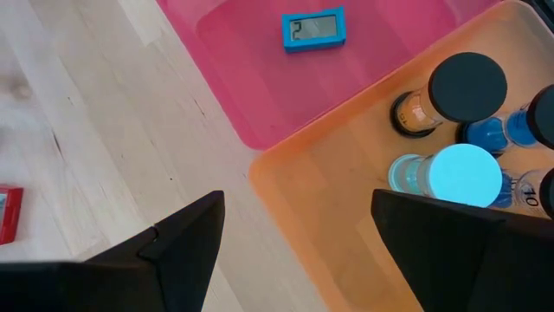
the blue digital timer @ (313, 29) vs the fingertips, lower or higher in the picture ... Higher.
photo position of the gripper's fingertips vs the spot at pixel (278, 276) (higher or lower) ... Higher.
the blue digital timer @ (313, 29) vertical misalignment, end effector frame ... Up 0.076 metres.
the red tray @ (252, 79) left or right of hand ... Left.
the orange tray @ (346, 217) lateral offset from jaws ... Right 0.060 metres.
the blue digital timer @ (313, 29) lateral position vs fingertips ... Right 0.028 metres.
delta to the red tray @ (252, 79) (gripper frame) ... Left 0.036 metres, then up 0.026 metres, then forward 0.216 metres.
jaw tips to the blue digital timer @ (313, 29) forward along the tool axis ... 0.215 metres.
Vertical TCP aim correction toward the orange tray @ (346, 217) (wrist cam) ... Down.
